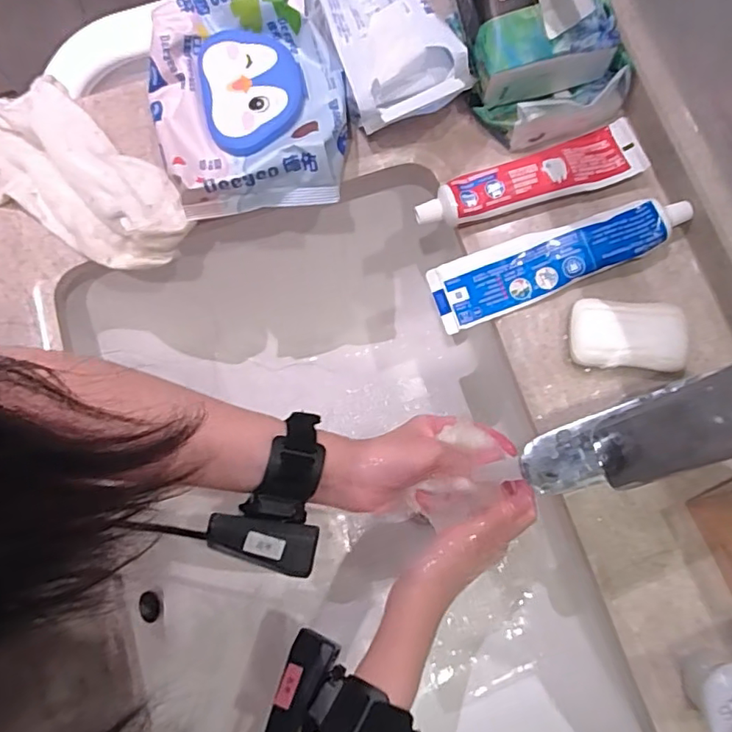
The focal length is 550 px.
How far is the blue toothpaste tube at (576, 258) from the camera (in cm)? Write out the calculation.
Opposite edges: (434, 305), (691, 205)
Real size ≈ 20.2 cm
Apparent size = sqrt((691 - 434)^2 + (305 - 205)^2) = 276 px
Depth = focal length * real size / apparent size = 550 * 20.2 / 276 = 40.3 cm
